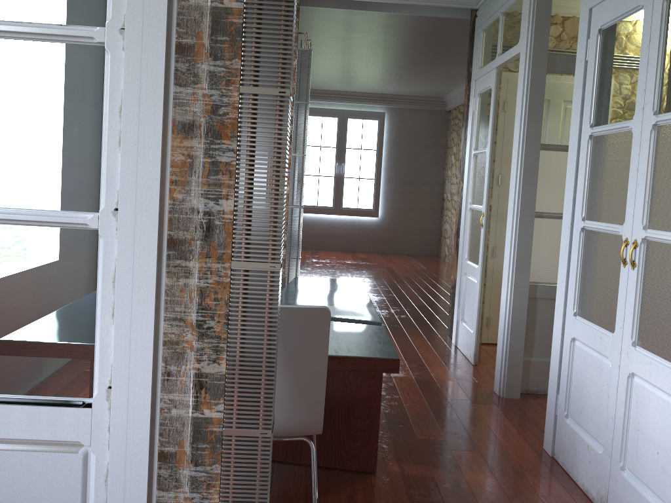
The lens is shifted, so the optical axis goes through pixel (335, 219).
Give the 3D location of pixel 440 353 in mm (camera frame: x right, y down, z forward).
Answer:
(826, 1060, 4556)

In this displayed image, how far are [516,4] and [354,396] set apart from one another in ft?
9.15

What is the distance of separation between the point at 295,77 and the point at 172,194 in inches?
126

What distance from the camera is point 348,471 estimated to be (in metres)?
2.61

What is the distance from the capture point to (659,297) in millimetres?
2107

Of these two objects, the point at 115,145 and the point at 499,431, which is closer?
the point at 115,145

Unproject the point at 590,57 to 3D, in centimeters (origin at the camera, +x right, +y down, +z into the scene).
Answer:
(119, -76, 272)

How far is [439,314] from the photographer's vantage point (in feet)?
19.6

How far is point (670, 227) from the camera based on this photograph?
6.79ft

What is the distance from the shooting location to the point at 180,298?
4.45 ft

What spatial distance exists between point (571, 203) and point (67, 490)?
239 cm

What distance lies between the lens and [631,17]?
7.90ft

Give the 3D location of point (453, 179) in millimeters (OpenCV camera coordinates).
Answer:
(2109, -717, 10405)

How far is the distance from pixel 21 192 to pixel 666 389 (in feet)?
6.88

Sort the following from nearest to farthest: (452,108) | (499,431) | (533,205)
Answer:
(499,431) < (533,205) < (452,108)

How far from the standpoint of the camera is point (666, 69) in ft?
7.04

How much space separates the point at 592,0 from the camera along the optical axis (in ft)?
8.90

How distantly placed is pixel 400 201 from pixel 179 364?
9.89 metres

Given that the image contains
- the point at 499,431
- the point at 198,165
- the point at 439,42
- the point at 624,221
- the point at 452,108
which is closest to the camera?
the point at 198,165

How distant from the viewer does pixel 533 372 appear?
3757mm

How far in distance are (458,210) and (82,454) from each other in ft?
13.4

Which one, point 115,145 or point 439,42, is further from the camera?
point 439,42

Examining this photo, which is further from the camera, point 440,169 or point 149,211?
point 440,169
